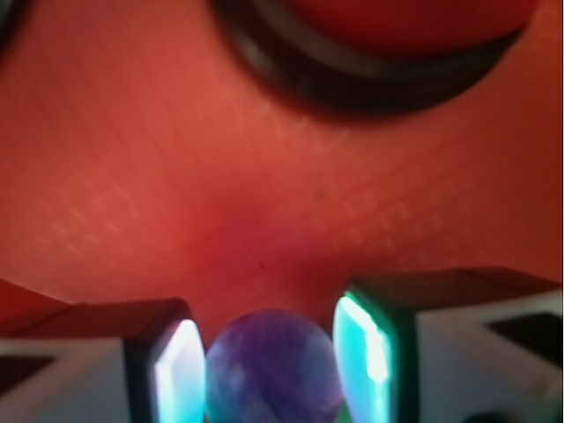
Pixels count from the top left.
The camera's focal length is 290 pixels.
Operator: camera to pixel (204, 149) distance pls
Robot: 3 inches.
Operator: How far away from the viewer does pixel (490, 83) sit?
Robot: It's 3 inches away.
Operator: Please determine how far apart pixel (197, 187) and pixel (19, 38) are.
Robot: roughly 3 inches
